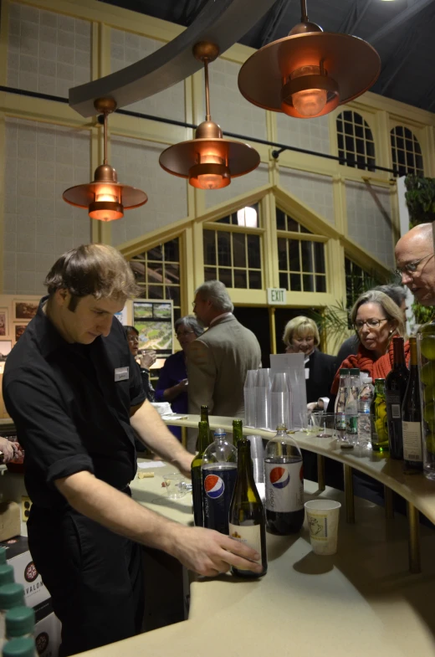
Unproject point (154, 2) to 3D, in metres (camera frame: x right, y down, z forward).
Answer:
(-0.87, -4.47, 6.79)

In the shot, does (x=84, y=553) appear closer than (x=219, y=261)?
Yes

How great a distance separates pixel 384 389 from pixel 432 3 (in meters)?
7.86

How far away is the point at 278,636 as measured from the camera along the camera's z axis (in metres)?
1.02

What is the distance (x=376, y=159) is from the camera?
8.47 meters

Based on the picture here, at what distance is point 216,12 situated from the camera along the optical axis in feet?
6.45

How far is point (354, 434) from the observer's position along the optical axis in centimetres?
168

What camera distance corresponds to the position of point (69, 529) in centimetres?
143

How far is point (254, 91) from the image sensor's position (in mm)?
1945

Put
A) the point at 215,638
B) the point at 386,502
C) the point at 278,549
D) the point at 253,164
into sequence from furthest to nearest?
1. the point at 253,164
2. the point at 386,502
3. the point at 278,549
4. the point at 215,638

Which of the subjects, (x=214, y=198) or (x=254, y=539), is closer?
(x=254, y=539)

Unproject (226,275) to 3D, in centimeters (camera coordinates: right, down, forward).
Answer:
(13, -76, 709)

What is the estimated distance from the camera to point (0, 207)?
561cm

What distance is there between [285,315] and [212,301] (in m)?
4.57

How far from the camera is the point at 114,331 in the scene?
1.80 metres

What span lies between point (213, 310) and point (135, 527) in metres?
2.07

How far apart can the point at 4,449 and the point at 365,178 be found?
25.1 feet

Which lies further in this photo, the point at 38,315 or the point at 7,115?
the point at 7,115

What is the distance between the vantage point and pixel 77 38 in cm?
633

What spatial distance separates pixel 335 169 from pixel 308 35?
6.81 metres

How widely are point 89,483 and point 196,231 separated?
5.79 meters

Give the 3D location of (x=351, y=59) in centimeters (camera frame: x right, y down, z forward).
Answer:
(48, -97, 178)

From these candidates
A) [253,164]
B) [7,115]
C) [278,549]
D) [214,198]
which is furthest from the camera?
[214,198]
